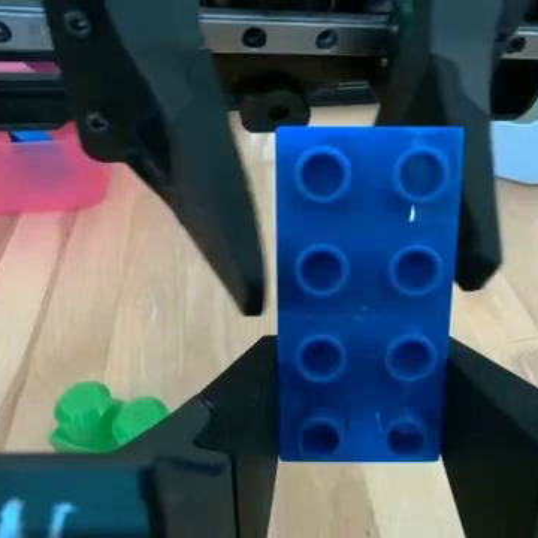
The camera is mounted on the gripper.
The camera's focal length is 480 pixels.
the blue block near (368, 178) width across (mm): 30
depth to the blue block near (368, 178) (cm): 8
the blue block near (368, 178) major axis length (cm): 6
